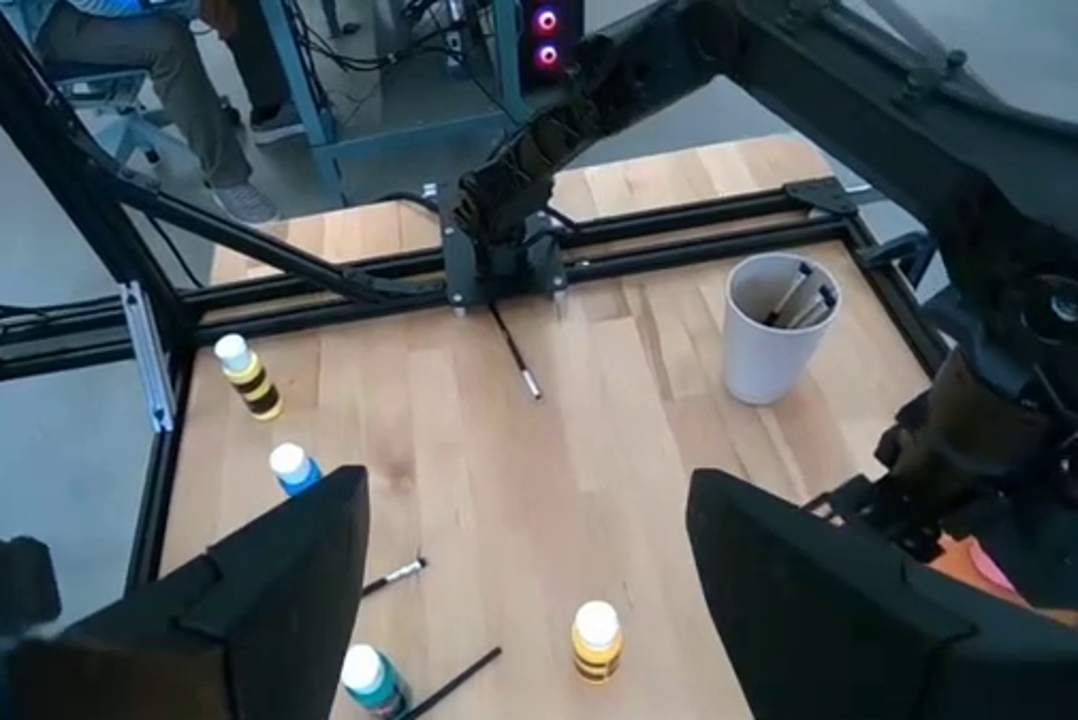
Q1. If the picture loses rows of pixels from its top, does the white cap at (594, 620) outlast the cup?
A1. yes

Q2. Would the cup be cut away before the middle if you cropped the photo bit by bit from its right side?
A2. yes

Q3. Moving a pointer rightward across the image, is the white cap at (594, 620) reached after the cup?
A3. no

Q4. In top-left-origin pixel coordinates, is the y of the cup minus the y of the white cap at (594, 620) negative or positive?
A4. negative

